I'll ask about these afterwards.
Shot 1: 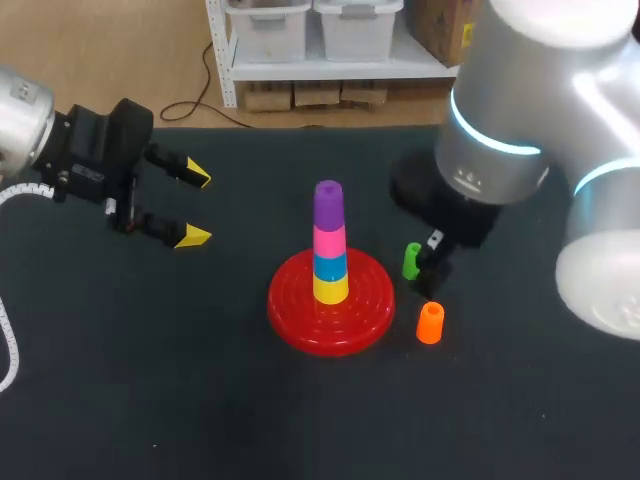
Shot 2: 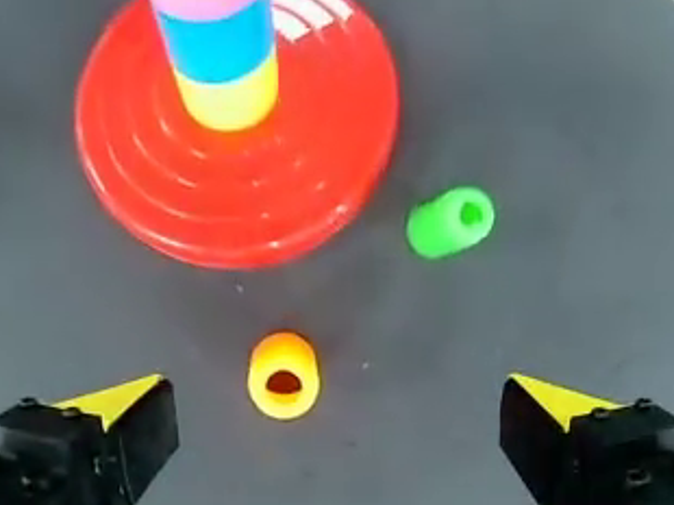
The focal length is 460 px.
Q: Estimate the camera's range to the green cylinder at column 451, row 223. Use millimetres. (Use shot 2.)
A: 186 millimetres.
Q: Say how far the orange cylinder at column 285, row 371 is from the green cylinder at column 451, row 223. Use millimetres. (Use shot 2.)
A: 90 millimetres.
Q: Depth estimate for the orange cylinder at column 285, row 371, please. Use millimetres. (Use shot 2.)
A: 176 millimetres.
